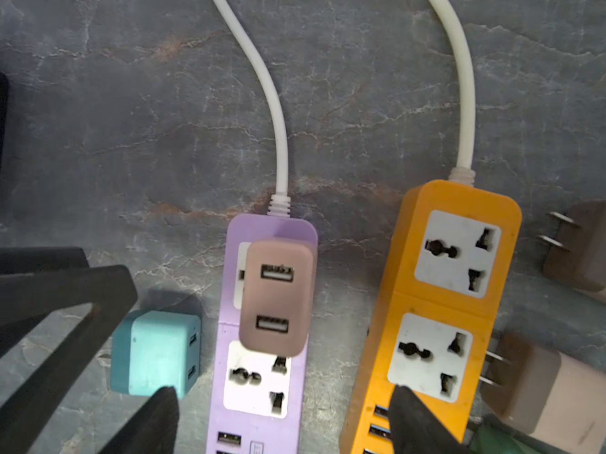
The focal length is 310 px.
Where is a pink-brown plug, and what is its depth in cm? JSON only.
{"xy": [276, 297], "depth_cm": 11.6}
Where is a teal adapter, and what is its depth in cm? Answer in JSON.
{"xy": [157, 353], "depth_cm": 17.5}
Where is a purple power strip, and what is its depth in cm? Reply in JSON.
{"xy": [285, 439], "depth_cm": 16.0}
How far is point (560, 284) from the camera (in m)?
0.173
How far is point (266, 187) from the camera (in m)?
0.195
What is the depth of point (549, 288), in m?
0.173
